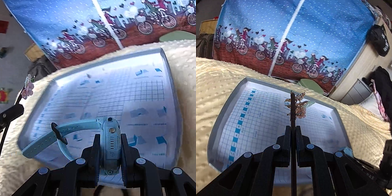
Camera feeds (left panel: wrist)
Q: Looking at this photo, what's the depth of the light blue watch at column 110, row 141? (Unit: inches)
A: 3.7
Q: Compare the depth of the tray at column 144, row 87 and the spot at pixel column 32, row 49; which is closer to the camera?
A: tray at column 144, row 87
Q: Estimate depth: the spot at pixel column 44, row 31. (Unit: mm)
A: 916
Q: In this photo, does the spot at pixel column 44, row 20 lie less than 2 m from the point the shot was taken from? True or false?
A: true
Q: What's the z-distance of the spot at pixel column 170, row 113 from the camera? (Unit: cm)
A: 15.0
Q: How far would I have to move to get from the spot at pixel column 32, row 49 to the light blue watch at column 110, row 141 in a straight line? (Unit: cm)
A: 169.0
